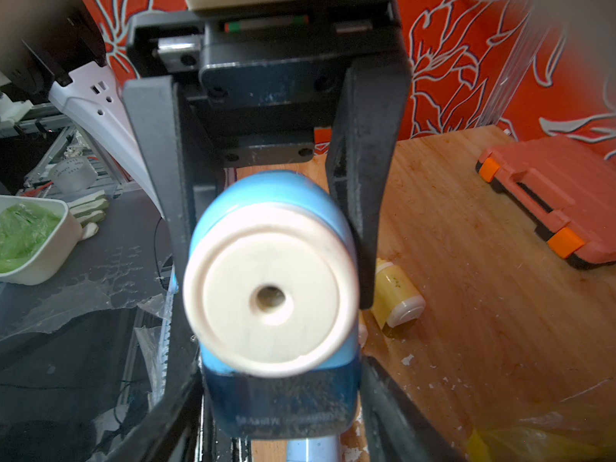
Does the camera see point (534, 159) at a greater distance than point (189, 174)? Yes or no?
Yes
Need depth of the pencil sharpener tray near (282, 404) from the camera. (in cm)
8.2
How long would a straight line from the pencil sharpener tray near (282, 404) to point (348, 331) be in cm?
3.4
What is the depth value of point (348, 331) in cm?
7.1
